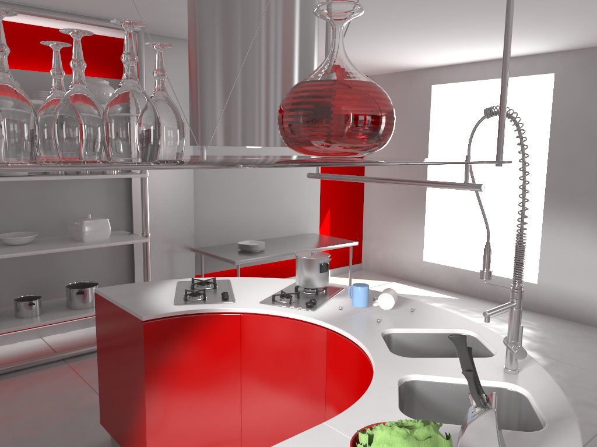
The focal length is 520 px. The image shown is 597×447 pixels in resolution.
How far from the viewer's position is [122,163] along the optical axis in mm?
489

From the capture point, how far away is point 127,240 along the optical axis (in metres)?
4.01

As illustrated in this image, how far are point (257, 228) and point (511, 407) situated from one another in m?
3.98

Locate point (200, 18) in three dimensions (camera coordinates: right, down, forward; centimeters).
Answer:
(-44, -93, 234)

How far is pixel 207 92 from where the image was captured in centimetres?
236

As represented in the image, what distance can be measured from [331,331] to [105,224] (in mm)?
2427

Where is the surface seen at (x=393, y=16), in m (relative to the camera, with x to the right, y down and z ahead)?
(0.69, -1.50, 3.74)

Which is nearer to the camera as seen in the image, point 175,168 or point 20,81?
point 175,168

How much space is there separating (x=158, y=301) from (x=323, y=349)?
87 centimetres

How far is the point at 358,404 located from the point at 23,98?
134 cm

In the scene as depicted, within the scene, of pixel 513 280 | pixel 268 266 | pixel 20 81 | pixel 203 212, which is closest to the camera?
pixel 513 280

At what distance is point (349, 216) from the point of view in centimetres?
685

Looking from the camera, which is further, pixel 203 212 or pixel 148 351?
pixel 203 212

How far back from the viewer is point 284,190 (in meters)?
5.67

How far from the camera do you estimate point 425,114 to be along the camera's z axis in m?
6.14

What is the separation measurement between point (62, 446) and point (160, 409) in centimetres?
84

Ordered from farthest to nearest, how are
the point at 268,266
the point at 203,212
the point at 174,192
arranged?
the point at 268,266
the point at 203,212
the point at 174,192

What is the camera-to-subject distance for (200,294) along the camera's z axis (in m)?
2.62

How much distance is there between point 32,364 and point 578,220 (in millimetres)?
4904

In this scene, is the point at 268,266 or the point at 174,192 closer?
the point at 174,192

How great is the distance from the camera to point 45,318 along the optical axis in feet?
12.1

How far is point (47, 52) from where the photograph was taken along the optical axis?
424 cm

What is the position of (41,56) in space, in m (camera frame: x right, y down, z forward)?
(-2.09, -1.36, 4.22)
